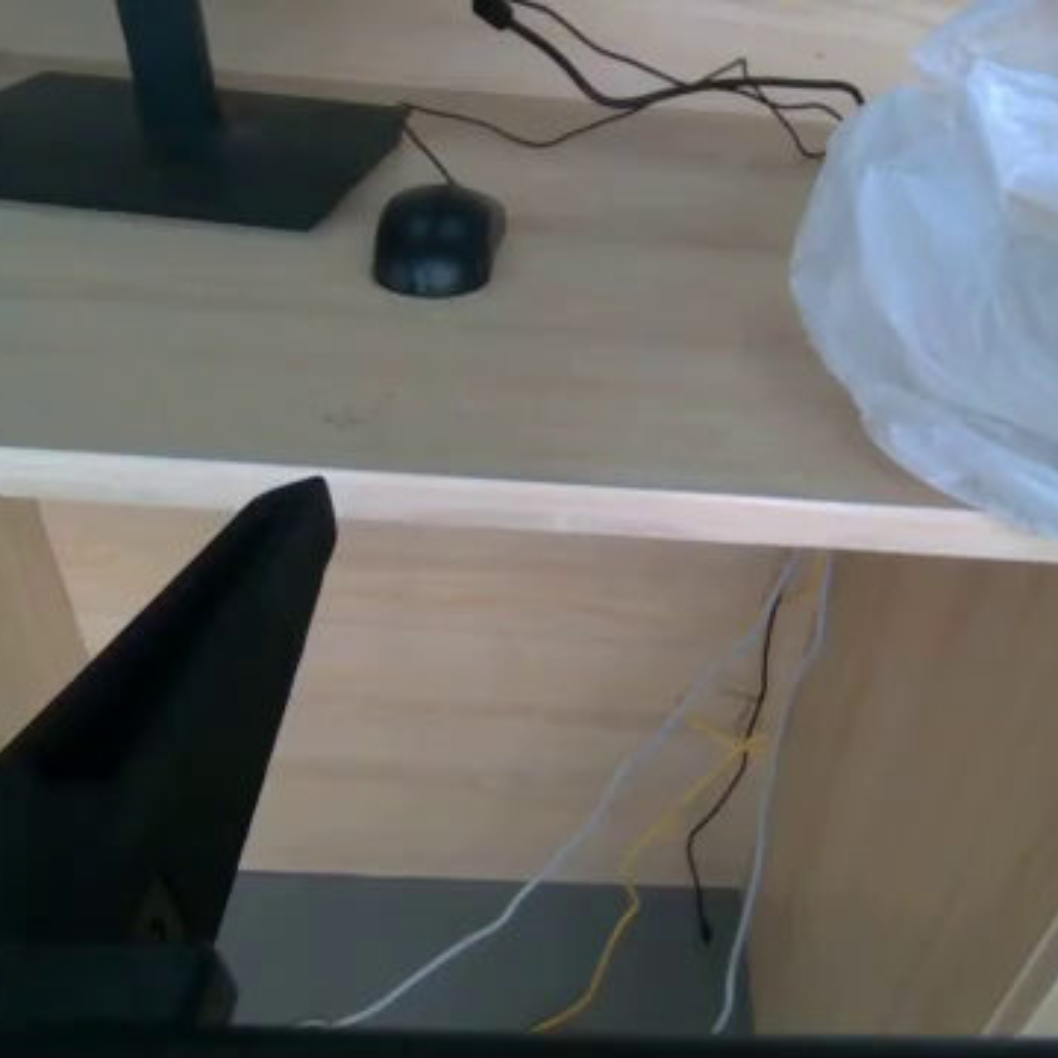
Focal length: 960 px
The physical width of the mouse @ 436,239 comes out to 5 centimetres.
